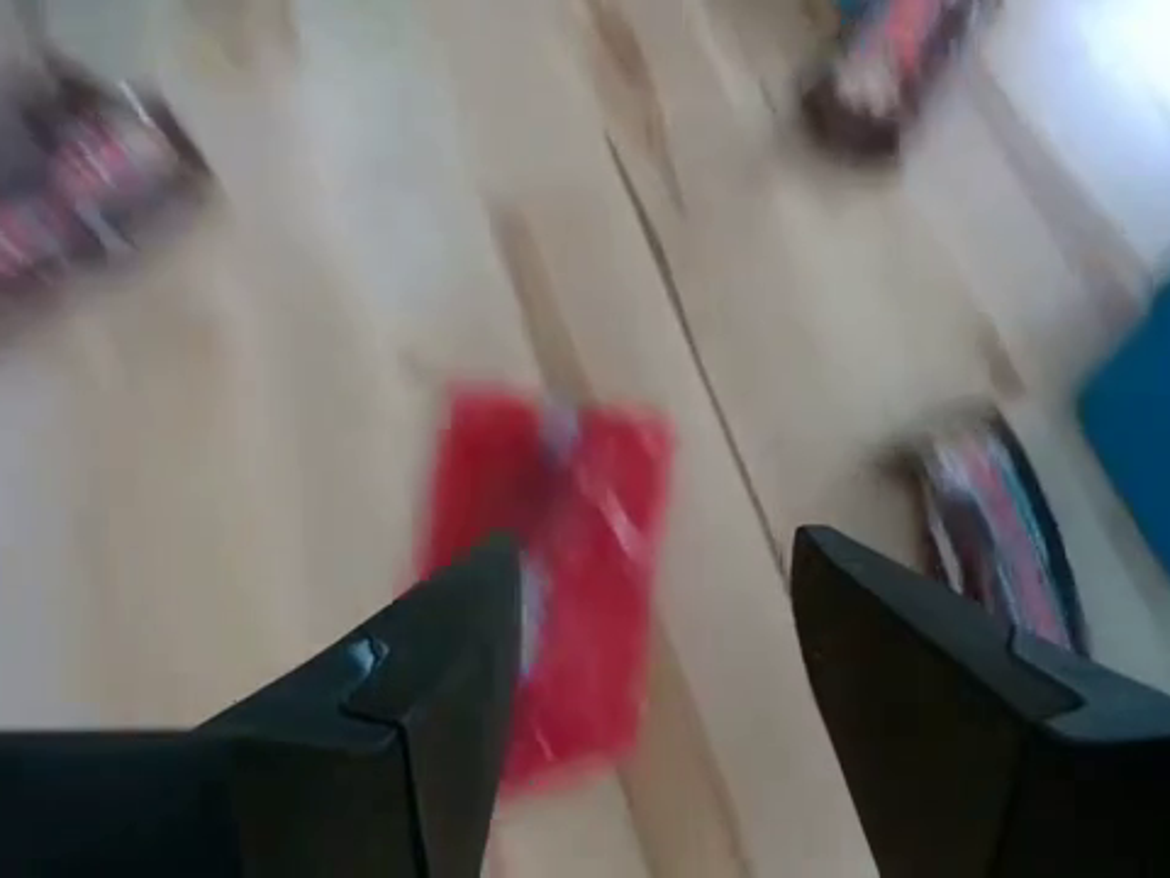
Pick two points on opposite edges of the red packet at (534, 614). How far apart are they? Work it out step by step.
Actual size ≈ 10.0 cm
Endpoints: (513, 792), (559, 404)
Size in pixels = √((559 − 513)² + (792 − 404)²) = 391 px
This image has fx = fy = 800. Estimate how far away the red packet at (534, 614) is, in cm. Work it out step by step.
Distance from the camera = focal length × actual size ÷ size in pixels = 800 × 10.0 ÷ 391 = 20.5 cm
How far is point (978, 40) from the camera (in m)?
0.27
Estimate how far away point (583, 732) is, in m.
0.19
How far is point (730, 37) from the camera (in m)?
0.27
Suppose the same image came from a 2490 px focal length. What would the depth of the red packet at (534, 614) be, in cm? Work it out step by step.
Distance from the camera = focal length × actual size ÷ size in pixels = 2490 × 10.0 ÷ 391 = 63.7 cm
